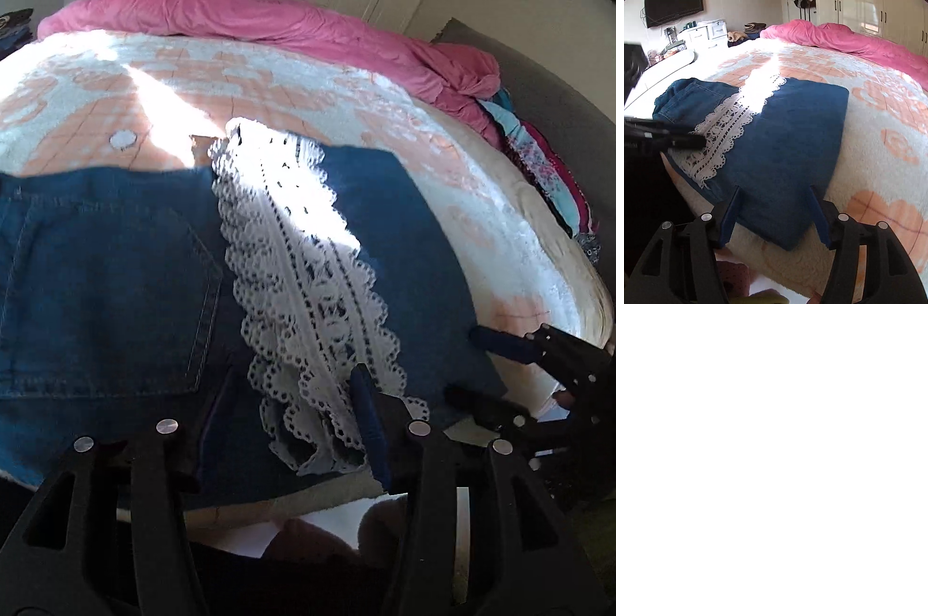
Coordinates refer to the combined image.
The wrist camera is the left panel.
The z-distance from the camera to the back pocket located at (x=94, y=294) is 102 mm.
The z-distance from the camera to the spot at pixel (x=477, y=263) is 238 mm.
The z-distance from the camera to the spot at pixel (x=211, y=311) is 124 mm.
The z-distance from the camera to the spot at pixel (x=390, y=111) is 420 mm.
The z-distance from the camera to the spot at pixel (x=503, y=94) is 952 mm.
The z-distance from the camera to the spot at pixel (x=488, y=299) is 215 mm.
